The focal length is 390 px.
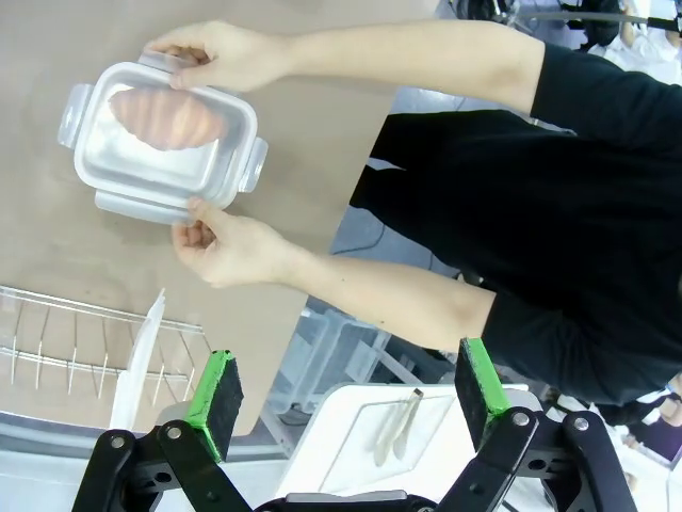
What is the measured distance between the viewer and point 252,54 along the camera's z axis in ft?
1.05

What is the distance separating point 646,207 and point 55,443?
2.02m

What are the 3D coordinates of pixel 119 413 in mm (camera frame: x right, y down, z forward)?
(-223, 150, 326)

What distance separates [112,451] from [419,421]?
1.06 m

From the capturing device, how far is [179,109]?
0.37m

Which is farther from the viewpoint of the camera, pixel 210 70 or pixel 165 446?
pixel 210 70

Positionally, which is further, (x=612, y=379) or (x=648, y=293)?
(x=612, y=379)

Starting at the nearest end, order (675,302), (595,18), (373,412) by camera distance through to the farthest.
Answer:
(675,302)
(373,412)
(595,18)

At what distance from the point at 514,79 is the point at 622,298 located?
0.879ft

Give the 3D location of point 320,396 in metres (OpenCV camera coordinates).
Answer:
(-0.111, 0.700, 1.976)

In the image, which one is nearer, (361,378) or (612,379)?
(612,379)

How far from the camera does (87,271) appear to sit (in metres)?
0.41

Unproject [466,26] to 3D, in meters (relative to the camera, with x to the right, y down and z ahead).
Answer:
(0.123, -0.234, 0.318)

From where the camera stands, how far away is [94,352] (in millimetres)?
445

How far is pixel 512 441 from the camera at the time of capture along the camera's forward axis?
0.08 meters

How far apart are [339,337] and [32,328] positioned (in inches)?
64.24

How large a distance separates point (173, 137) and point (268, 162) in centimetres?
15.0

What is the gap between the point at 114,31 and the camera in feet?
1.07

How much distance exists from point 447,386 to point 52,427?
1589mm

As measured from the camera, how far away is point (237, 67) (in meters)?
0.33

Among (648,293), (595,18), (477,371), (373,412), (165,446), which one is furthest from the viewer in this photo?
(595,18)

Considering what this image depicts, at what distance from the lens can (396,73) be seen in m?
0.35

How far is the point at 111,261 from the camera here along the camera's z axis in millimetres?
426
